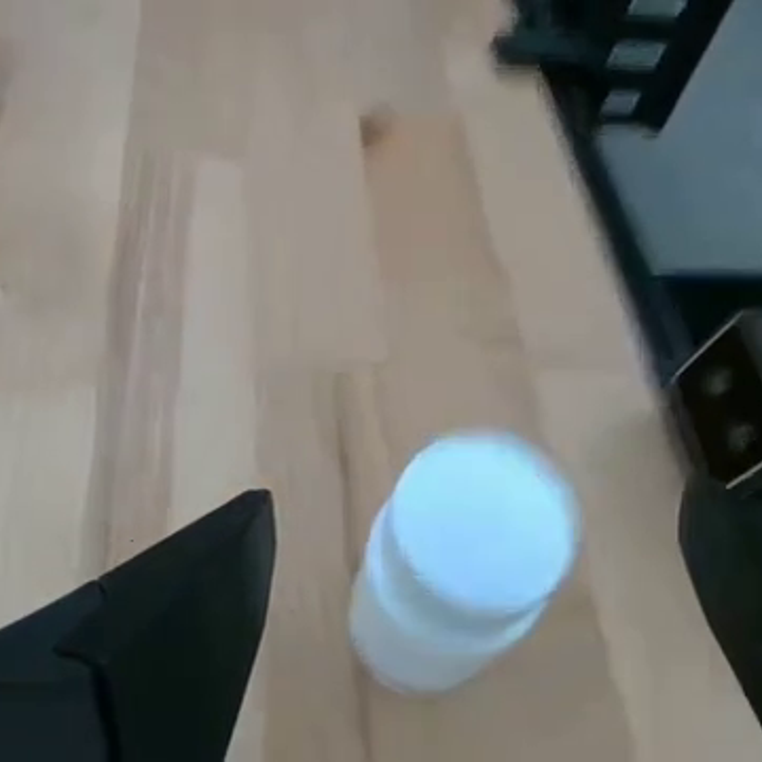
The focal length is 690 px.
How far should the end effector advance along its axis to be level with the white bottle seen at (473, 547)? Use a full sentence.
The forward offset of the white bottle seen at (473, 547) from the gripper's fingertips along the gripper's pointing direction is 5 millimetres.
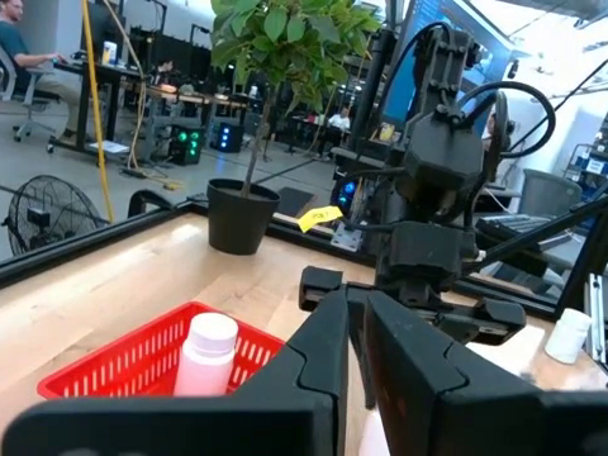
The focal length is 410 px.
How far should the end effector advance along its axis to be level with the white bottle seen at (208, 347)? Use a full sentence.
The forward offset of the white bottle seen at (208, 347) from the gripper's fingertips along the gripper's pointing direction is 155 millimetres.
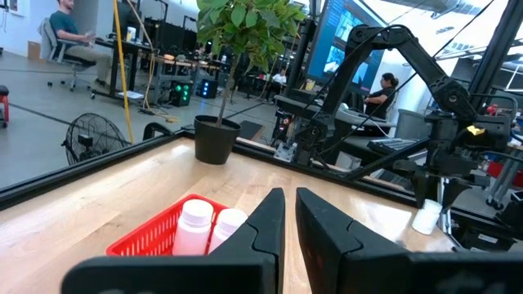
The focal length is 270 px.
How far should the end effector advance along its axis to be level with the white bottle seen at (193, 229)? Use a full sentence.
The forward offset of the white bottle seen at (193, 229) from the gripper's fingertips along the gripper's pointing direction is 152 millimetres.
